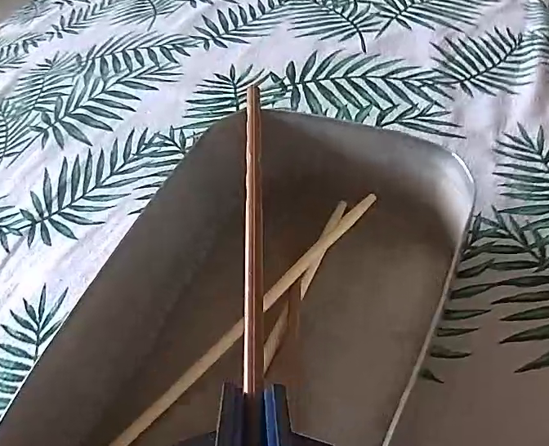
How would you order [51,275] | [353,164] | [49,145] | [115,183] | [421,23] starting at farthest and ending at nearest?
[421,23] → [49,145] → [115,183] → [51,275] → [353,164]

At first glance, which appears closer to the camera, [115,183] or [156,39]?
[115,183]

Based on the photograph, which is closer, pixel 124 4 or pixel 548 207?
pixel 548 207

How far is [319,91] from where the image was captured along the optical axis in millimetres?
329

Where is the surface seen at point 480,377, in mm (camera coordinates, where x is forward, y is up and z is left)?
(190, -62, -86)

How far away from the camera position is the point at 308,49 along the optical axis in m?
0.37

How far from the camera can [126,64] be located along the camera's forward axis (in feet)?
1.31

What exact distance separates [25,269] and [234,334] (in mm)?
138

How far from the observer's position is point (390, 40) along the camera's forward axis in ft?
1.19

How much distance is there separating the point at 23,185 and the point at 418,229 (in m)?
0.26

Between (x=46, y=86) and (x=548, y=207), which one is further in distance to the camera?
(x=46, y=86)

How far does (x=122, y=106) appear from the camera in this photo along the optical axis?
355mm

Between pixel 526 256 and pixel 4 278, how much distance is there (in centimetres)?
28.5

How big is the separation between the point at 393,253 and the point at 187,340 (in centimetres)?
10.3

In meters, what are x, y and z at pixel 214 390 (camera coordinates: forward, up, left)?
(0.203, -0.070, 0.025)

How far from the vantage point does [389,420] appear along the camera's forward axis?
0.18 m

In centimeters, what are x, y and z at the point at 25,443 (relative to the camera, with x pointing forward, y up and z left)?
(15.5, -7.9, 9.1)

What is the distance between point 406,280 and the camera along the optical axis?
0.22 metres

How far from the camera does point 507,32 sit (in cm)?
35.8

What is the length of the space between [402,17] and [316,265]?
0.853ft

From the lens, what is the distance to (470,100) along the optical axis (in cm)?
30.4

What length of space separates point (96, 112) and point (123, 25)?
0.15 m

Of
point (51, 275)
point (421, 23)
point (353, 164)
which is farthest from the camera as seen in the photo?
point (421, 23)
